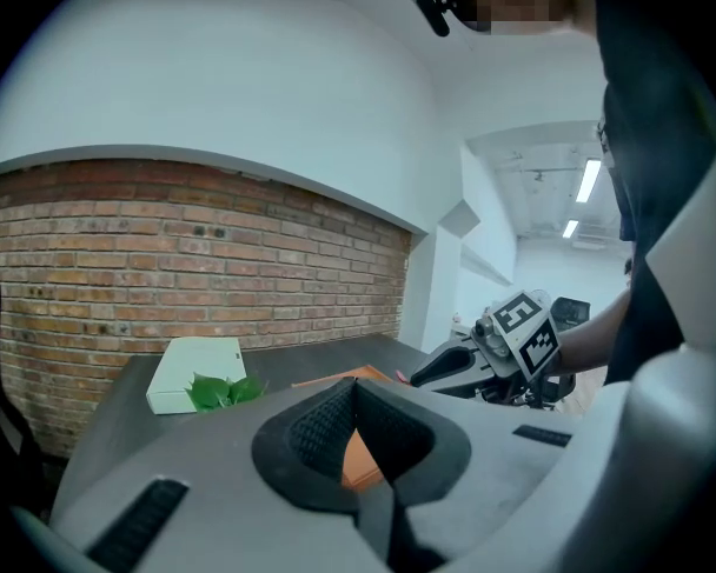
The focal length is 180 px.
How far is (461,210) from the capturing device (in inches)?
39.28

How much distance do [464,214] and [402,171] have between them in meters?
0.516

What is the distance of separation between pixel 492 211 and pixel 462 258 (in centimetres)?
127.1

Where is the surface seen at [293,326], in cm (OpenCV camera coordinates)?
(-28.9, 18.0, 76.1)

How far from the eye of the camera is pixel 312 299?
2.643 ft

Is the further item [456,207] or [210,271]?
[456,207]

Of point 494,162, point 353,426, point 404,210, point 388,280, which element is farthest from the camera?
point 494,162

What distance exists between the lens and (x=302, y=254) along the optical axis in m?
0.752

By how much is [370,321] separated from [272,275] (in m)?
0.620

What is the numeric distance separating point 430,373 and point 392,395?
196mm

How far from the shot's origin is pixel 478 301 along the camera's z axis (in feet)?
8.128

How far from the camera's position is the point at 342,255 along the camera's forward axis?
2.886 feet

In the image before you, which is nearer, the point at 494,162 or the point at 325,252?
the point at 325,252

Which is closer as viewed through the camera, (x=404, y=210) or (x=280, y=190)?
(x=280, y=190)

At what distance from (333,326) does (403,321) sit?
1.859ft

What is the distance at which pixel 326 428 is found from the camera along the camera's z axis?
6.8 cm

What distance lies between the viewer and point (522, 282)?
4.079 m

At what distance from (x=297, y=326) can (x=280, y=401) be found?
2.472ft

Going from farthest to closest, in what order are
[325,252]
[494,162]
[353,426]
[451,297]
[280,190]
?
[494,162] → [451,297] → [325,252] → [280,190] → [353,426]

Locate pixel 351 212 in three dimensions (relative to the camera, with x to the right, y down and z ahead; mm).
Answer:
(-33, -384, 881)

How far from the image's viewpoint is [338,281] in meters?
0.883

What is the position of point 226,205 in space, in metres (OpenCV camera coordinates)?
(-0.484, -0.304, 0.538)

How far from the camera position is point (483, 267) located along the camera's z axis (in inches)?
91.98
